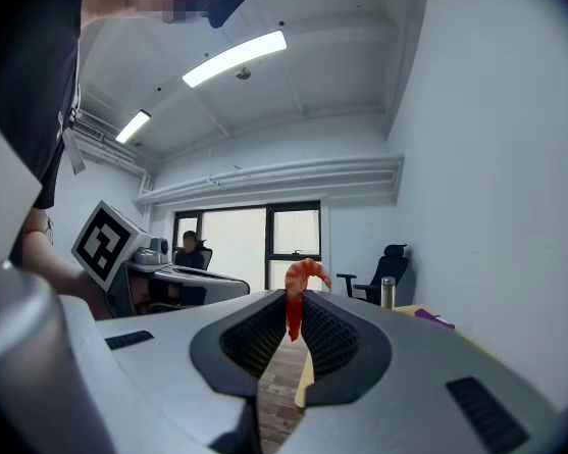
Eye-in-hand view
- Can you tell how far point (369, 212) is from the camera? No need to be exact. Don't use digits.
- One hundred eighty-six centimetres
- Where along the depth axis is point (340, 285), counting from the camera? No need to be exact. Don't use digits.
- One hundred ninety-one centimetres
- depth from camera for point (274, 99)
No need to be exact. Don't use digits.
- One hundred ninety-nine centimetres
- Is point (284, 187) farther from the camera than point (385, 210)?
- Yes
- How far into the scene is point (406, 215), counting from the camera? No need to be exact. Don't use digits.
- One hundred forty-six centimetres
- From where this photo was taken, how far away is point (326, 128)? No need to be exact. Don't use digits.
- Two hundred five centimetres
